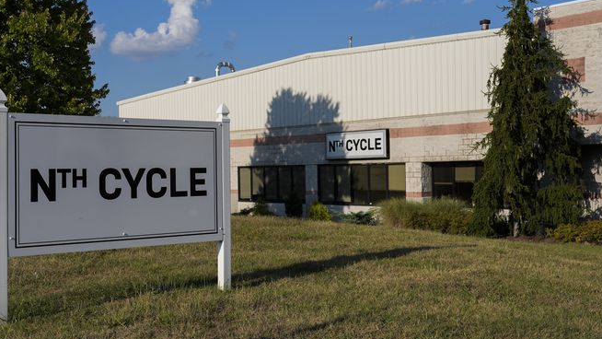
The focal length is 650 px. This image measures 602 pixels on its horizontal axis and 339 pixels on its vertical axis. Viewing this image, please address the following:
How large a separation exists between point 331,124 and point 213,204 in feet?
62.1

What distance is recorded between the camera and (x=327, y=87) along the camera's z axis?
27.1m

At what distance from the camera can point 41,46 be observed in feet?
68.4

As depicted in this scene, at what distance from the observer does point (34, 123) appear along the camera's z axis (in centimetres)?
687

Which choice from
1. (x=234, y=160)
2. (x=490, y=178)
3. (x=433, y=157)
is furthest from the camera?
(x=234, y=160)

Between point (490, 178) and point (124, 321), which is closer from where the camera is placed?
point (124, 321)

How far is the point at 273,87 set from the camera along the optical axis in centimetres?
2934

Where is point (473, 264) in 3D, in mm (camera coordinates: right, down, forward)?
(2568, 1419, 9745)

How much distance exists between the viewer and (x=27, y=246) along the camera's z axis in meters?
6.79

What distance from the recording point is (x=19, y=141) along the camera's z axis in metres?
6.76

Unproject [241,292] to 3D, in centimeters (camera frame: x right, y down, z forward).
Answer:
(-70, 145, 761)

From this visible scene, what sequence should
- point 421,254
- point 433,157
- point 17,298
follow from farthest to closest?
point 433,157 > point 421,254 > point 17,298

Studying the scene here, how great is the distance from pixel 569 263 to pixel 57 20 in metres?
18.8

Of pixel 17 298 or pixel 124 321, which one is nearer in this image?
pixel 124 321

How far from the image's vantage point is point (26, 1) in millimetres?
20438

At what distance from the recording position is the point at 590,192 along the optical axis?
2031 centimetres

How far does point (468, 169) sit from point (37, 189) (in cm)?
1806

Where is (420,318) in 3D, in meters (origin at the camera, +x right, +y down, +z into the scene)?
(1.16, 1.45, 6.37)

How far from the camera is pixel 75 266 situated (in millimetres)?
10052

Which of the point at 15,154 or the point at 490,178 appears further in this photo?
the point at 490,178

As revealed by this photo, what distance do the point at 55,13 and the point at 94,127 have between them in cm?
1738

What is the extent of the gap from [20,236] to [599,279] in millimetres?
7483

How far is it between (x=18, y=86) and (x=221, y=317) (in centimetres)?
1703
